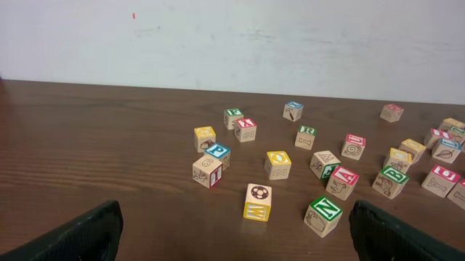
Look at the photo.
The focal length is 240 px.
the plain-sided block at x=306, y=136 left or right of hand = right
the pale block at x=323, y=214 alignment move from the gripper axis = 101 millimeters right; 129 millimeters down
fingers to the pale block at x=323, y=214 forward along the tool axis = 125 millimeters
end effector to the plain-sided block at x=306, y=136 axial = 294 millimeters
